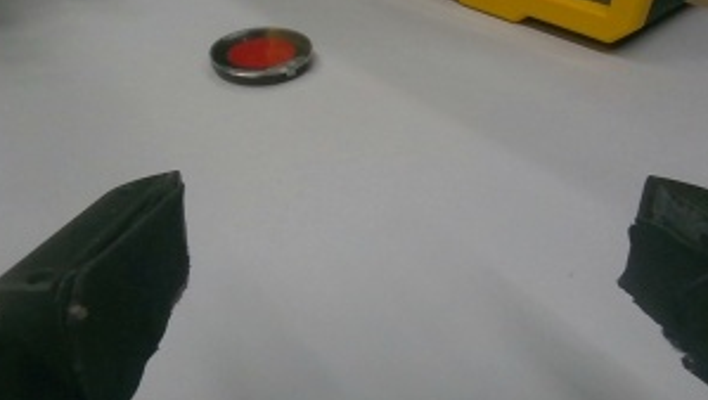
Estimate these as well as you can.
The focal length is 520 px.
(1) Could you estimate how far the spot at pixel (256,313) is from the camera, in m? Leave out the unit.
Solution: 0.173
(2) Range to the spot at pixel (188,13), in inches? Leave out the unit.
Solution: 14.6
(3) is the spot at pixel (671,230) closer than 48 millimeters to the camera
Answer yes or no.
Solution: no
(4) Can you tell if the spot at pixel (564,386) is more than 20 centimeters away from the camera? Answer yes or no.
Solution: no
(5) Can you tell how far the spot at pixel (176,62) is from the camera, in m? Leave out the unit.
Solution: 0.310
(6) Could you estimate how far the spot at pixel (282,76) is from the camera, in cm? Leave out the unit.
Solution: 29.0
